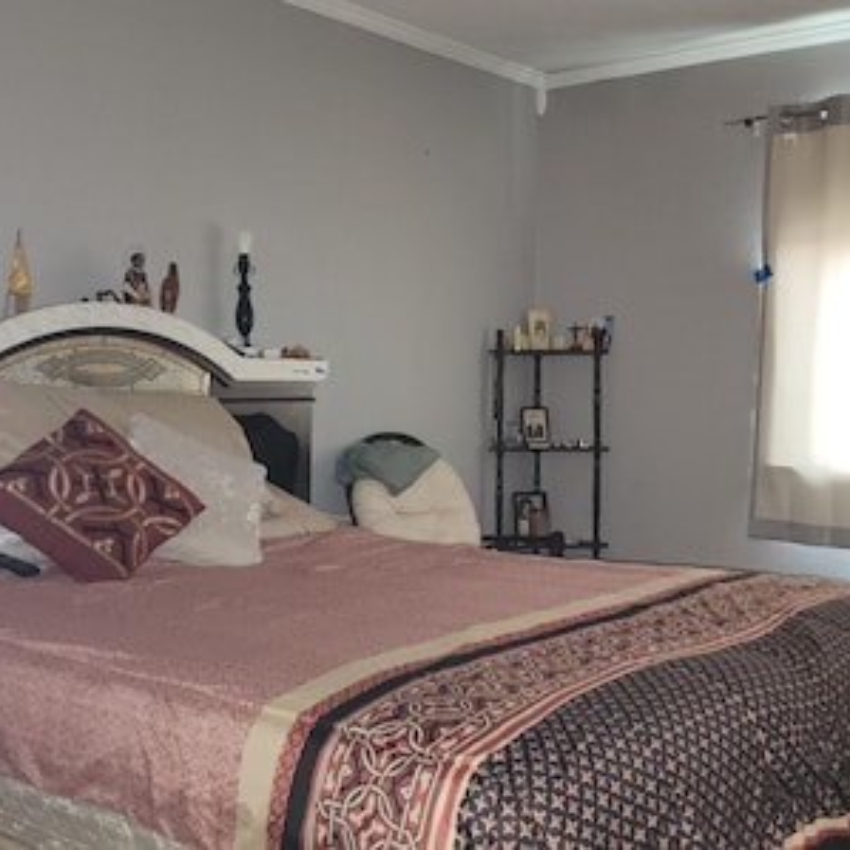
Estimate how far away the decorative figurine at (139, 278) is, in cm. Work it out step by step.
Opposite edges: (135, 251), (137, 304)
Actual size ≈ 15.0 cm
Size in the image = √((137 - 135)² + (304 - 251)²) = 53 px
Focal length ≈ 1210 px
Depth = focal length × actual size / size in the image = 1210 × 15.0 / 53 = 342.5 cm
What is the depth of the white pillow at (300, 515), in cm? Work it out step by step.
Opposite edges: (264, 490), (339, 526)
Actual size ≈ 23.7 cm
Size in the image = √((339 - 264)² + (526 - 490)²) = 83 px
Depth = focal length × actual size / size in the image = 1210 × 23.7 / 83 = 345.5 cm
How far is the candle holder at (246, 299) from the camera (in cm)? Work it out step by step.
Opposite edges: (244, 251), (244, 347)
Actual size ≈ 29.8 cm
Size in the image = 347 - 251 = 96 px
Depth = focal length × actual size / size in the image = 1210 × 29.8 / 96 = 375.6 cm
